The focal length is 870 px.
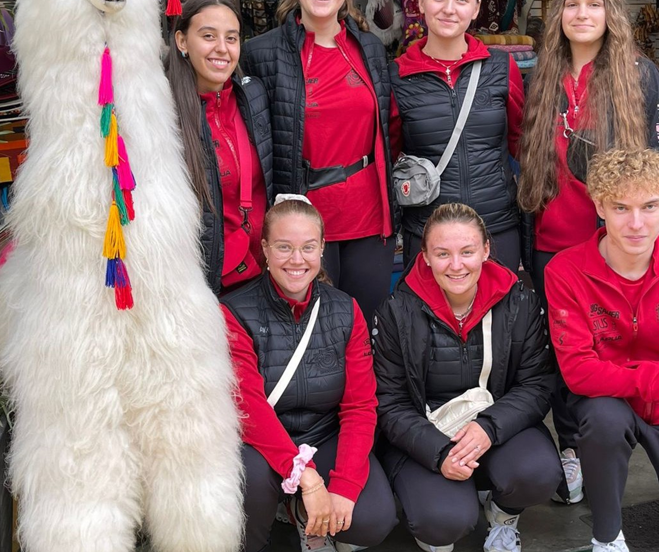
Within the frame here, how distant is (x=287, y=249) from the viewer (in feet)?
7.79

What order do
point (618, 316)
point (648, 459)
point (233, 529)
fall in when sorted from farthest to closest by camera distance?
point (648, 459) → point (618, 316) → point (233, 529)

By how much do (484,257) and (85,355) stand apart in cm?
118

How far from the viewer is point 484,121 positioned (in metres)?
2.79

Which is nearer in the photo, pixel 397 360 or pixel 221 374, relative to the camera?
pixel 221 374

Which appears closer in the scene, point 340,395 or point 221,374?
point 221,374

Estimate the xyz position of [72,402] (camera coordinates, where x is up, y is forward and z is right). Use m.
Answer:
(-0.28, 1.93, -0.57)

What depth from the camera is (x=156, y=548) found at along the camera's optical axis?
2057mm

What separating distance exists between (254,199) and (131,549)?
1.11m

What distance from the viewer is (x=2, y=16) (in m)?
3.02

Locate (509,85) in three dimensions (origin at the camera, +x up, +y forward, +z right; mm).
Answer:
(635, 2873, 602)

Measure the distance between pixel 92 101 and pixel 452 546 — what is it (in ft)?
5.39

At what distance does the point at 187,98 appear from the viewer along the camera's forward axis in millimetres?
2471

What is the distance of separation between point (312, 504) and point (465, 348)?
25.5 inches

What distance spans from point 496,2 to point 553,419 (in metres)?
2.95

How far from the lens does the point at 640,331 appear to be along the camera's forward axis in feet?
8.09

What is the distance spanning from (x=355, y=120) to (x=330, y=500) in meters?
1.19

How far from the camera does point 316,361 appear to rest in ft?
8.08

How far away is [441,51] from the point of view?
280cm

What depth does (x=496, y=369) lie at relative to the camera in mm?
2551

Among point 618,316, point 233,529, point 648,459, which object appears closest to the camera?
point 233,529

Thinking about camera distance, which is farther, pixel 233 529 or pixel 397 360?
pixel 397 360

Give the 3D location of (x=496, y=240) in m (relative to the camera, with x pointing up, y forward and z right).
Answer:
(0.12, 2.89, 0.56)
